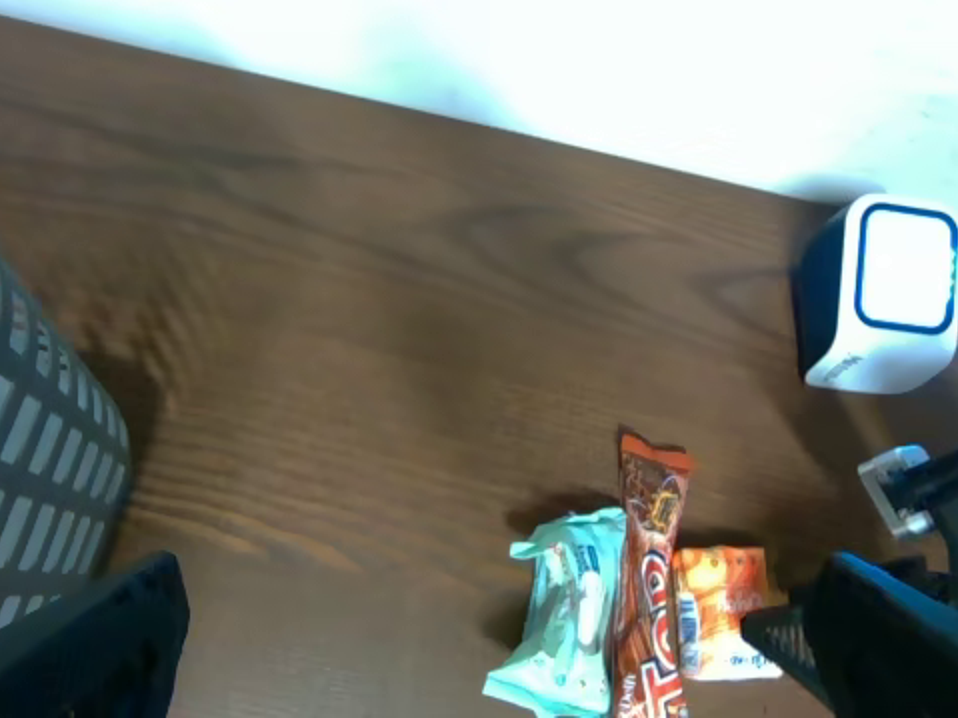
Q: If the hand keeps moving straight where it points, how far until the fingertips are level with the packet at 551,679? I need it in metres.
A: 0.166 metres ahead.
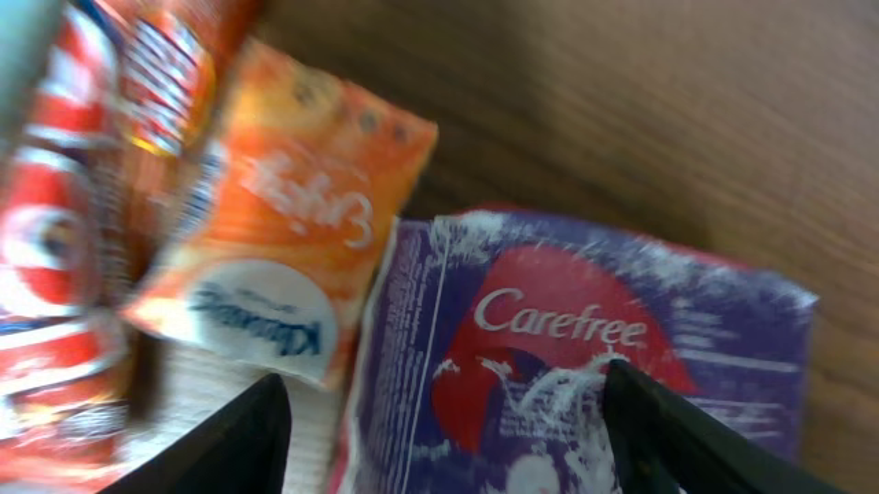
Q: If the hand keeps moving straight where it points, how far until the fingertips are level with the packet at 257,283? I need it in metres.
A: 0.013 metres ahead.
